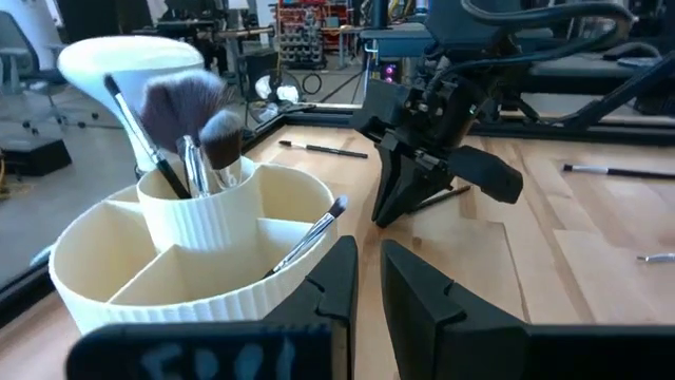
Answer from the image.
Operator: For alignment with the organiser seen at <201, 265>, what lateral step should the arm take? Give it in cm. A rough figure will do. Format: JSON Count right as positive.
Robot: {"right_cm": -8}
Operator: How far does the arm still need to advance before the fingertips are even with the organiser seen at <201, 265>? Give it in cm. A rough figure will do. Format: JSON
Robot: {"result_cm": 5}
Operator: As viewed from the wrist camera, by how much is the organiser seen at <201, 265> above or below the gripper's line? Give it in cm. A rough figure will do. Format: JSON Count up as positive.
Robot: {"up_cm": -4}
